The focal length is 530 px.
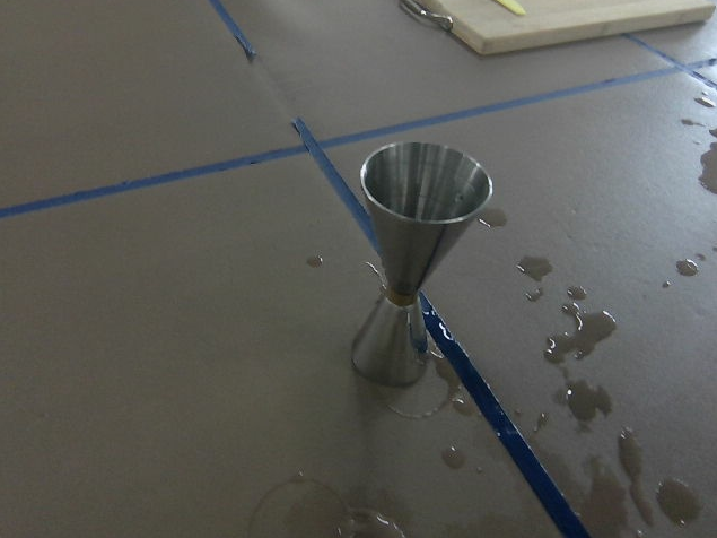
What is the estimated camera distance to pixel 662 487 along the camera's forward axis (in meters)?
0.235

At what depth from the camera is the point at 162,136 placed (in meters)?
0.362

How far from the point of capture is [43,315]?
26.7cm

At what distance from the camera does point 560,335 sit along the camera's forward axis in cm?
28.4

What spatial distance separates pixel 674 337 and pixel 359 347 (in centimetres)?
17.6

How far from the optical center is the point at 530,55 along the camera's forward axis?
47.3 cm

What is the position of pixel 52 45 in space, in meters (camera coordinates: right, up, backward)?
(-0.247, 0.180, -0.423)

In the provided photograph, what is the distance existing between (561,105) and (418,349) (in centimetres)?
27.5

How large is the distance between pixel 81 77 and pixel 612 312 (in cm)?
40.5

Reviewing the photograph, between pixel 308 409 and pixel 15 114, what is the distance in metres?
0.302

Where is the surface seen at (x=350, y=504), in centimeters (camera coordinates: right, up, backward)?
(-0.3, -9.9, -22.1)

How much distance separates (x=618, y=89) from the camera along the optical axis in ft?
1.471

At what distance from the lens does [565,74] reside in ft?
1.506

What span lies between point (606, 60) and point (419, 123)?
0.709ft

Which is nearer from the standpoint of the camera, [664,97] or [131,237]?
[131,237]

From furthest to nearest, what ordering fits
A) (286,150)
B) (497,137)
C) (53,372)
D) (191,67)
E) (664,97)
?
(664,97)
(191,67)
(497,137)
(286,150)
(53,372)

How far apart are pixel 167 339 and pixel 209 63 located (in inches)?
10.16

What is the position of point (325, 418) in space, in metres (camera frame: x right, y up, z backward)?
(-0.015, -0.069, -0.244)

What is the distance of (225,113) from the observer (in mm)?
385

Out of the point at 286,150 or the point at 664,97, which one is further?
the point at 664,97

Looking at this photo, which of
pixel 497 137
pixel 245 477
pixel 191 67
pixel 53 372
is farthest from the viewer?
pixel 191 67

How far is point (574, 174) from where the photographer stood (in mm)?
372

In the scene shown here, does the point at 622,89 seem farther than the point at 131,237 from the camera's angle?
Yes
